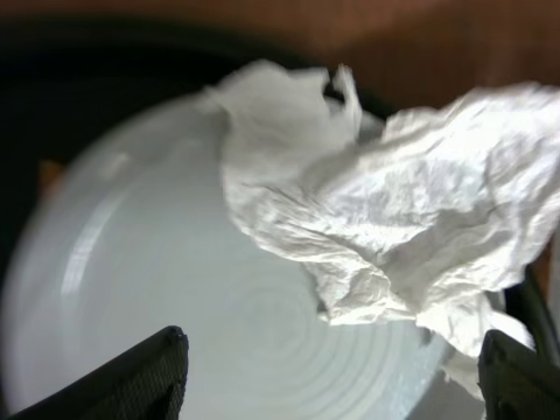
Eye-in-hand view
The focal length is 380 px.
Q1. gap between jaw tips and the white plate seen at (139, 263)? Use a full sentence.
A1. Distance from the claw tips to the white plate is estimated at 10.7 cm.

